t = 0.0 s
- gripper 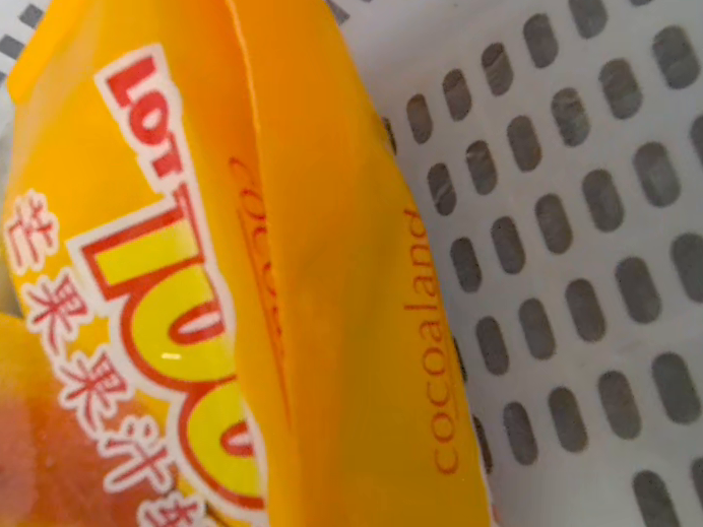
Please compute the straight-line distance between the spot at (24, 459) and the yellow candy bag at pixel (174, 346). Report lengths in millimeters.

33

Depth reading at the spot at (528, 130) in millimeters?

130

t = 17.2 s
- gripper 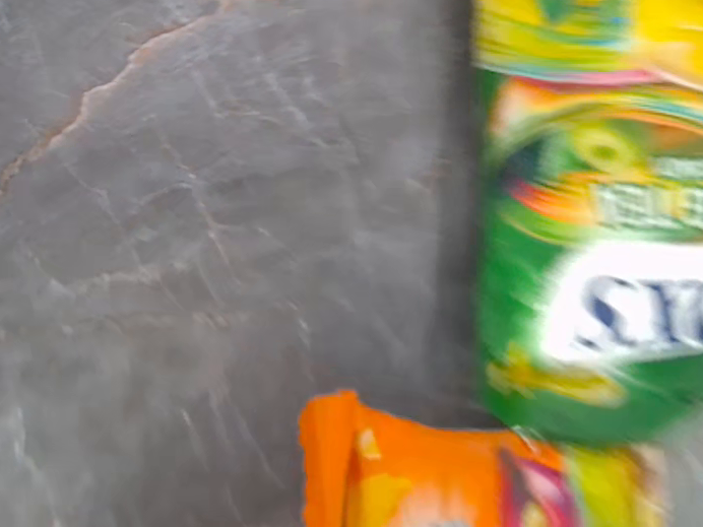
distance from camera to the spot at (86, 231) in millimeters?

175

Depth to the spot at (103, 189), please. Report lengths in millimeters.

177

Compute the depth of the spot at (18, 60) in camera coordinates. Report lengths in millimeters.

172

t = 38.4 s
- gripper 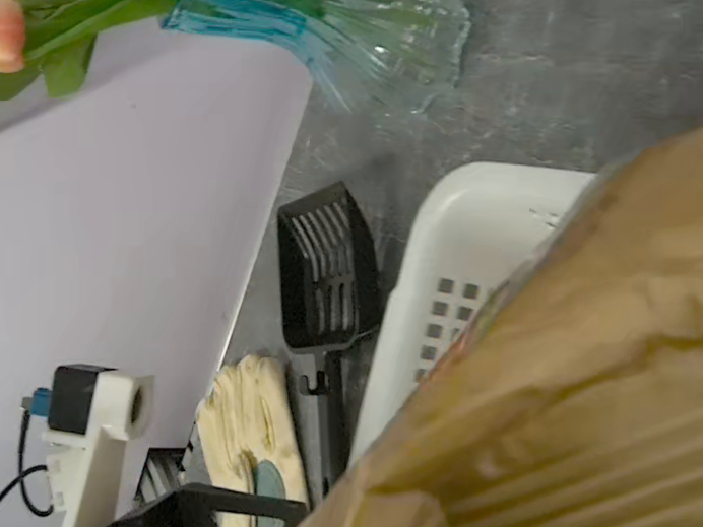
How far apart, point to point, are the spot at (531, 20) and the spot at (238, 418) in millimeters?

381

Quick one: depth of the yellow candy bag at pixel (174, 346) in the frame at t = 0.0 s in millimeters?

89

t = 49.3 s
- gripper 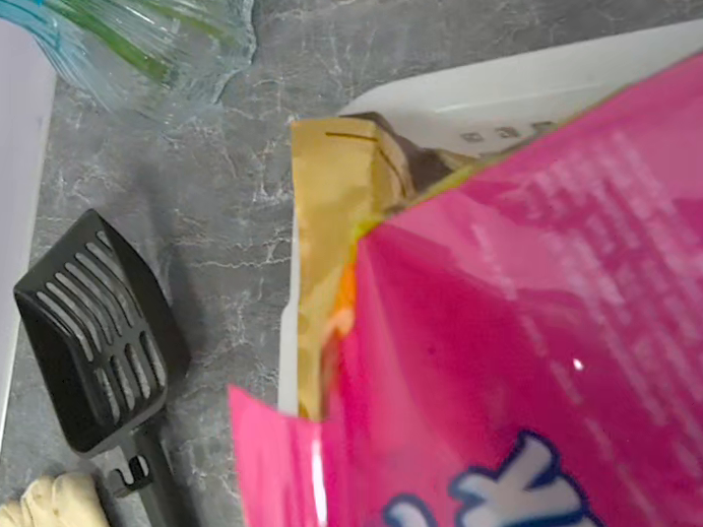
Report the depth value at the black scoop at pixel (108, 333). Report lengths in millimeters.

395

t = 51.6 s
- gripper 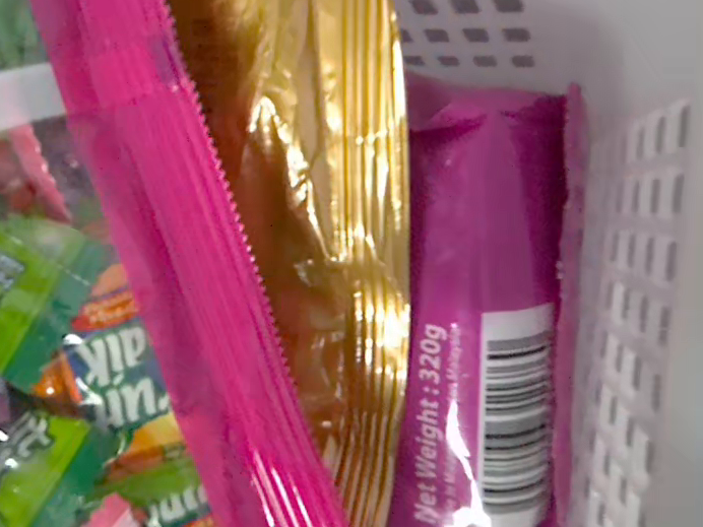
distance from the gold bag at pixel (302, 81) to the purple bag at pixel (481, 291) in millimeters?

52

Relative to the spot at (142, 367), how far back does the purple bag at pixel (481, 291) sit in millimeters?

27

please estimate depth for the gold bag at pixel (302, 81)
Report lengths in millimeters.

123

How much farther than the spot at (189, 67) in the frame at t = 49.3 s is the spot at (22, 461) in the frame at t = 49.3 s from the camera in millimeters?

109

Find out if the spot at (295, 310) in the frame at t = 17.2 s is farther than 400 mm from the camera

No.

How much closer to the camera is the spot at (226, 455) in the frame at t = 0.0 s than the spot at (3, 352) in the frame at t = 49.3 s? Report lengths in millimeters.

435

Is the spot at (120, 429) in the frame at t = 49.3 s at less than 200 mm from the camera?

No.

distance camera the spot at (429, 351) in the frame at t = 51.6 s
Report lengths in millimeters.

143

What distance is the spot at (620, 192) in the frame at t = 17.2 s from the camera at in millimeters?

193

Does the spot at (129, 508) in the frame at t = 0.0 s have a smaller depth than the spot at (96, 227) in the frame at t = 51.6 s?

Yes.

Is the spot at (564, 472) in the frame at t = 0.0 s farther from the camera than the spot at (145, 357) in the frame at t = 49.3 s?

No.

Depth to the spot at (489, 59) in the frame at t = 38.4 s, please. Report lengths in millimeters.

430

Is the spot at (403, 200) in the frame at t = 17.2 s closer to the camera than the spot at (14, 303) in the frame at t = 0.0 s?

No.

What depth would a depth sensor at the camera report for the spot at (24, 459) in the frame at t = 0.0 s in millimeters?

100

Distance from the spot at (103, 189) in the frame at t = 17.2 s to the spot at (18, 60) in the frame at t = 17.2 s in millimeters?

38

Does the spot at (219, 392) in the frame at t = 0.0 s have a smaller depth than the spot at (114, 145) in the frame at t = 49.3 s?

Yes.

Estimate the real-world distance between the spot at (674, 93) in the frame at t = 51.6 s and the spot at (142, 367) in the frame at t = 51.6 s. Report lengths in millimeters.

96

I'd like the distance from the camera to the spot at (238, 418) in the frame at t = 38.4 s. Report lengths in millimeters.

597

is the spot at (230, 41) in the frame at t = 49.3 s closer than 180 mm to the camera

No.

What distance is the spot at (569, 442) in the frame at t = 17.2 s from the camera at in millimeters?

188

